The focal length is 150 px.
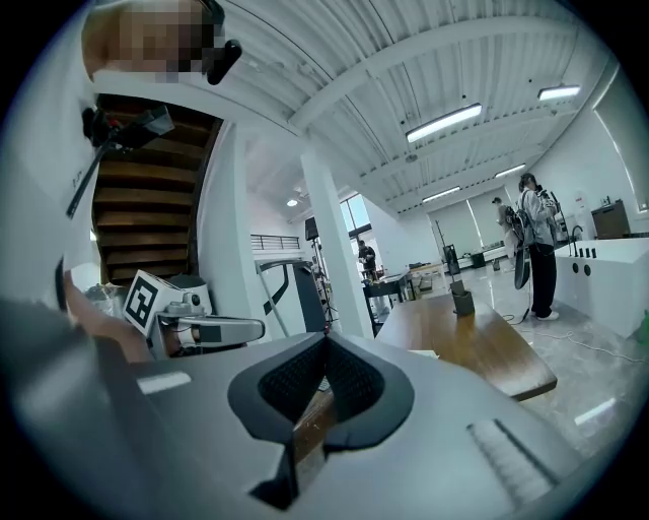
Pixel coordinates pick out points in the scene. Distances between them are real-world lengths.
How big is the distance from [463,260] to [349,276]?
541.7 cm

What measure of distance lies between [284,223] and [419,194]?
6.490 meters

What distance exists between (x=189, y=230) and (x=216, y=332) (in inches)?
87.06

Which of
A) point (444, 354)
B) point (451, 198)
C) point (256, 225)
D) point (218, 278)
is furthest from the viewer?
point (256, 225)

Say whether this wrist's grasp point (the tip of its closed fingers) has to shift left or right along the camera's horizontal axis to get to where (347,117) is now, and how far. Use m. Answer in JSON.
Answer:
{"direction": "right", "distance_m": 0.266}

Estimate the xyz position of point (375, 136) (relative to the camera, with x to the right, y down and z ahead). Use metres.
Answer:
(0.749, -1.856, 1.948)

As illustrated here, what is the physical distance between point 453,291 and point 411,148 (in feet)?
9.261

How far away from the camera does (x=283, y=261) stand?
4.806ft

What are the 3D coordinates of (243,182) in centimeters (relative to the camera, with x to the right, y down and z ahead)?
(-64.6, -57.5, 102.9)

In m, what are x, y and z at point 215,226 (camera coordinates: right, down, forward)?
(-1.075, -0.285, 1.264)

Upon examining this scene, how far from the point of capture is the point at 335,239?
1484 mm

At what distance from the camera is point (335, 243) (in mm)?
1486

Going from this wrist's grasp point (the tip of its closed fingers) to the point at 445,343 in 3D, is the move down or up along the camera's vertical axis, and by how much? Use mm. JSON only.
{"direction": "down", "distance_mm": 279}

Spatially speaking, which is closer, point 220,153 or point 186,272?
point 220,153

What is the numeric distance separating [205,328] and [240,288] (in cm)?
89.3

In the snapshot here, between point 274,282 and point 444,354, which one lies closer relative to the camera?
point 444,354

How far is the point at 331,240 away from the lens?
151.7cm

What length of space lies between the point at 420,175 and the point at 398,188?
2.375 feet

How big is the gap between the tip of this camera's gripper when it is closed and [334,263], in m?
1.399

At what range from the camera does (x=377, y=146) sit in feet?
7.120

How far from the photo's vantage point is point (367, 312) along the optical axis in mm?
1493

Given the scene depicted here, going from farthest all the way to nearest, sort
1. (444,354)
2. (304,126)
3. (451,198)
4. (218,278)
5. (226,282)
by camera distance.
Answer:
(451,198), (304,126), (218,278), (226,282), (444,354)

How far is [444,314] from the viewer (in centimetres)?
68.7

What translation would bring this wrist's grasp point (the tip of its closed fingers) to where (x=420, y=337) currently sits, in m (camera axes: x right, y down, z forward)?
(0.416, 0.304, 0.459)

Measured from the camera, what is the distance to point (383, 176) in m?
2.708

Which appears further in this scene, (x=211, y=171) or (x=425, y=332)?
(x=211, y=171)

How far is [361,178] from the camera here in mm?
2974
